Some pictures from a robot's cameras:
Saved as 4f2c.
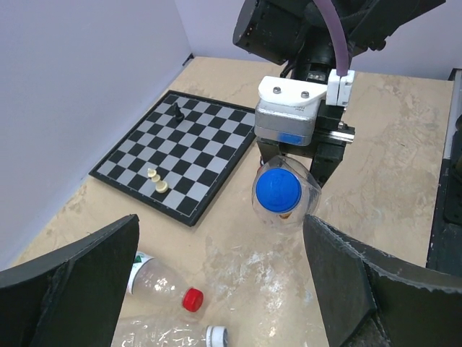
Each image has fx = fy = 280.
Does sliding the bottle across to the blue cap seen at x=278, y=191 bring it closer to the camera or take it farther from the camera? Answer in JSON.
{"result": "closer"}
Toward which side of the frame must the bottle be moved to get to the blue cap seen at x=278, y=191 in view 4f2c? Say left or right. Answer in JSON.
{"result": "right"}
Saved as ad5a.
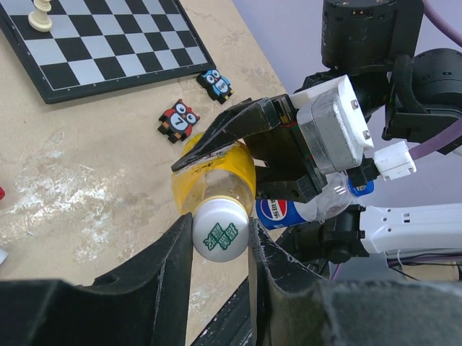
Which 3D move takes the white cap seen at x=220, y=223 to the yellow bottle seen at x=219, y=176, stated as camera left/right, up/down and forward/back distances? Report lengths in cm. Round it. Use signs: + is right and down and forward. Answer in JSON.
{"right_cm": 0, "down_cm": -2, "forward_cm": 4}
